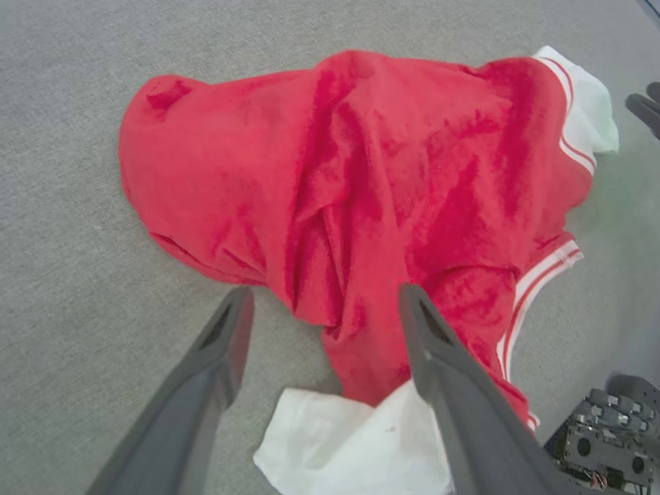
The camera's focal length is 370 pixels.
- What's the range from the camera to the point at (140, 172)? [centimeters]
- approx. 20.5 cm
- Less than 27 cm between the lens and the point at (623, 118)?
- no
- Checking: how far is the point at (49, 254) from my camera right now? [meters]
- approx. 0.211 m
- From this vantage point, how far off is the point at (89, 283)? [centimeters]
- approx. 21.2 cm
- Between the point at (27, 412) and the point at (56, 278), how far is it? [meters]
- approx. 0.073 m
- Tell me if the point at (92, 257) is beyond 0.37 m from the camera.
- no
